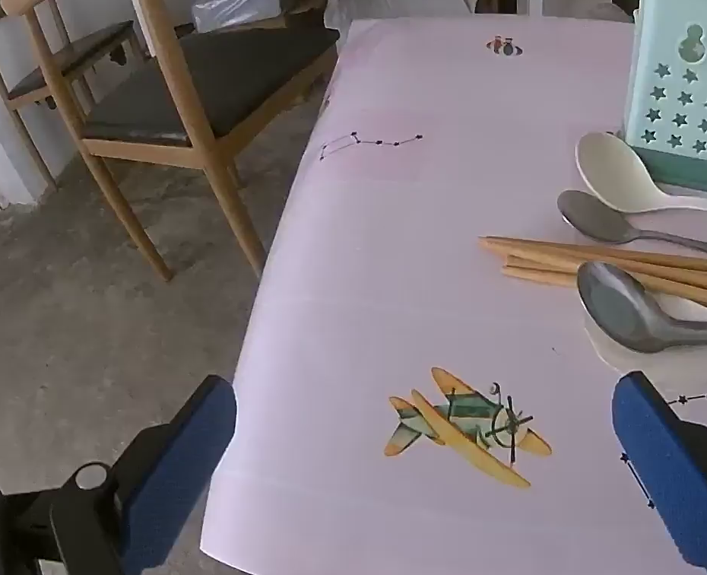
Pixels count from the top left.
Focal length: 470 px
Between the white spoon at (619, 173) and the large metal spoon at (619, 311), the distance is 0.12 m.
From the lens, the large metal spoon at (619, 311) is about 0.19 m away.
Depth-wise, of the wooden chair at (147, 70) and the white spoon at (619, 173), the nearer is the white spoon.
